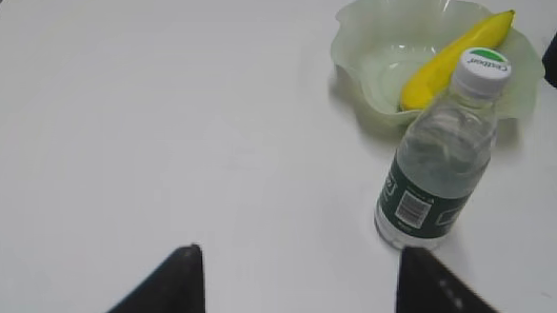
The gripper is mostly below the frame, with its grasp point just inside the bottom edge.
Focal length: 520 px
axial distance tip to the bottle near 441,158 - 21.3 cm.
hand lateral shift for the bottle near 441,158 - Right 9.5 cm.
